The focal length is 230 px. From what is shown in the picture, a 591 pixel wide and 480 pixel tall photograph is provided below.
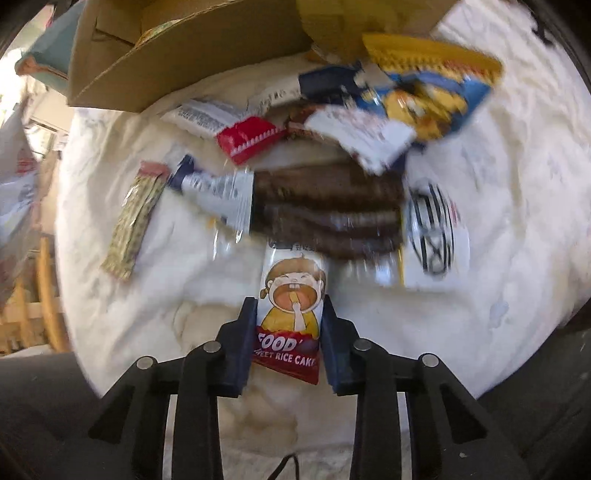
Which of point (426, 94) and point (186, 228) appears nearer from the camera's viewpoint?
point (426, 94)

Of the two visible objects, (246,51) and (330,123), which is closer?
(330,123)

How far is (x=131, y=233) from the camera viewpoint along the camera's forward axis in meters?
0.135

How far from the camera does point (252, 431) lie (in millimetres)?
114

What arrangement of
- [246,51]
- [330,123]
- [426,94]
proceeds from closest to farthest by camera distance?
1. [426,94]
2. [330,123]
3. [246,51]

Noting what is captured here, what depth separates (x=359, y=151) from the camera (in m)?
0.091

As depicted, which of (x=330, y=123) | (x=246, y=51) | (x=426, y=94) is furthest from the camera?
(x=246, y=51)

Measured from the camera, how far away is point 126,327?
0.450 ft

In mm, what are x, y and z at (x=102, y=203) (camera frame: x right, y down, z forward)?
(-183, -36, 158)

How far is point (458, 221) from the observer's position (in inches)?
3.79

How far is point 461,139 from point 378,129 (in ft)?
0.260

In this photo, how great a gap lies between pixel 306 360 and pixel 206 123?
0.142m

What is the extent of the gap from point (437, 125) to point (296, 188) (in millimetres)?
75

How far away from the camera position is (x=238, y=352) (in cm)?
7.4

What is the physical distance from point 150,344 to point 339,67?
0.734ft

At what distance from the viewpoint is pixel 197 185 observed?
0.119m

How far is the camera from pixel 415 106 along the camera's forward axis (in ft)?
0.268

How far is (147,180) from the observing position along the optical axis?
0.484ft

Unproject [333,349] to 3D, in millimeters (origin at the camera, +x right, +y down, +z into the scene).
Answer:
(14, 40, 77)

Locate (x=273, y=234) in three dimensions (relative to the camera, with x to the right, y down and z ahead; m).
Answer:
(-0.011, -0.003, 0.114)

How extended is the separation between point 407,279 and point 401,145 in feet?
0.194

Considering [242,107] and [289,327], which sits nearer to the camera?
[289,327]

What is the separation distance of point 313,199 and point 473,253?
0.324ft
